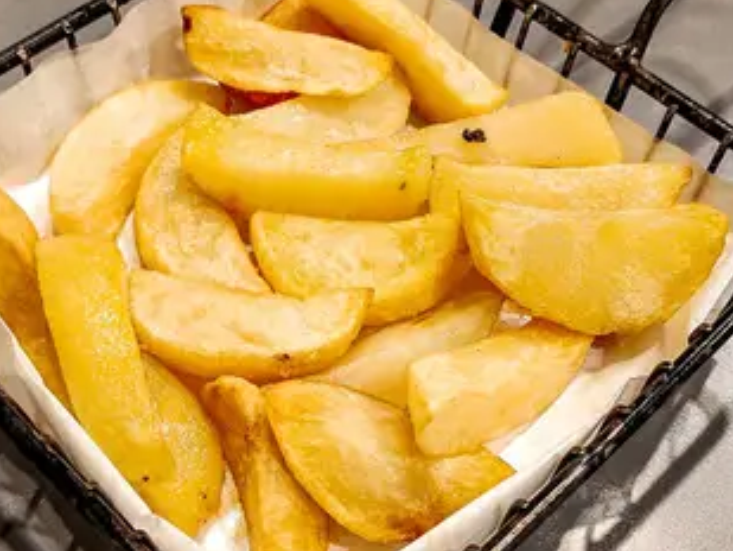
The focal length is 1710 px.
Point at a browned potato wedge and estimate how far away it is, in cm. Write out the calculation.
Location: (596, 260)
Edges: (470, 252), (712, 267)
Size in the image = √((712 − 470)² + (267 − 252)²) = 242 px
Actual size ≈ 4.6 cm
Distance from the camera = focal length × actual size / size in the image = 1710 × 4.6 / 242 = 32.5 cm
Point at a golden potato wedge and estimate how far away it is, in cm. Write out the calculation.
Location: (558, 186)
Edges: (432, 184), (686, 184)
Size in the image = 686 − 432 = 254 px
Actual size ≈ 5.1 cm
Distance from the camera = focal length × actual size / size in the image = 1710 × 5.1 / 254 = 34.3 cm
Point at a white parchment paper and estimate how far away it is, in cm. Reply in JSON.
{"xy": [224, 545], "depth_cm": 32.1}
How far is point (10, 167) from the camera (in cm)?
36.9
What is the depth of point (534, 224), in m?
0.324
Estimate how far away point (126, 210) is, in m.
0.360
